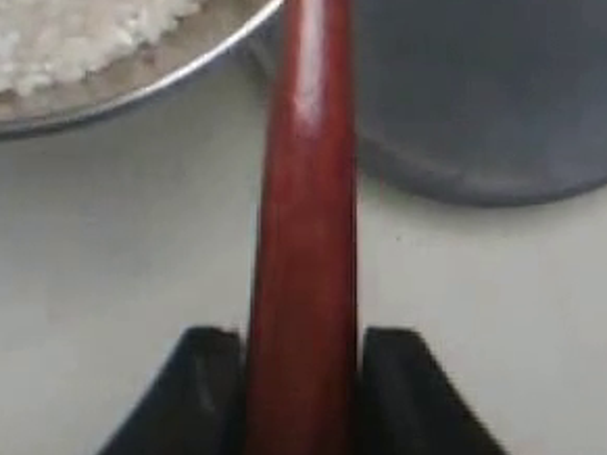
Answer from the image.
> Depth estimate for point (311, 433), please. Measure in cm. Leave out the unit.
10.6
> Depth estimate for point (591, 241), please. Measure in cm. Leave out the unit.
31.8
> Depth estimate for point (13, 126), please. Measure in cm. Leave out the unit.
14.9
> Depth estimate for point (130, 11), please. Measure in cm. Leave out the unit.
16.1
